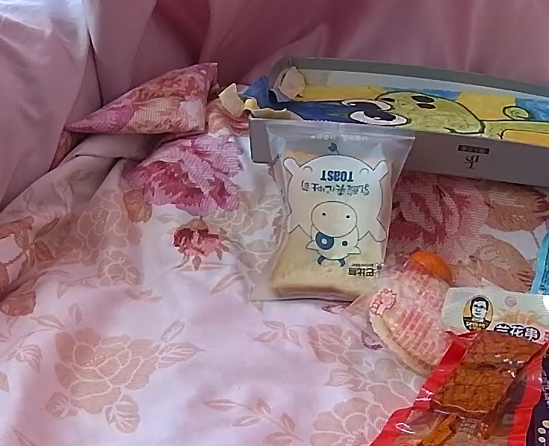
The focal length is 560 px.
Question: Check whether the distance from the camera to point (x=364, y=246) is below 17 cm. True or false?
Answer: False

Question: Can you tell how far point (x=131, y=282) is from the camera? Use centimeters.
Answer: 38.6 cm

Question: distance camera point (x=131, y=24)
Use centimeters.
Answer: 46.6 cm

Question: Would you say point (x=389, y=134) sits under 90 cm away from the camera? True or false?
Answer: True

